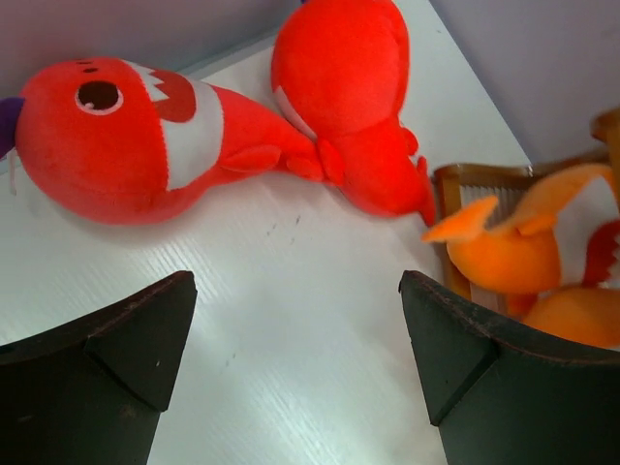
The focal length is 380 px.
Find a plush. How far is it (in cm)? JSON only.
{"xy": [123, 140], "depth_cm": 20.5}
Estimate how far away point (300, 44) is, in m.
0.272
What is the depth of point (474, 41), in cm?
42.2
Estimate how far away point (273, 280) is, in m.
0.323
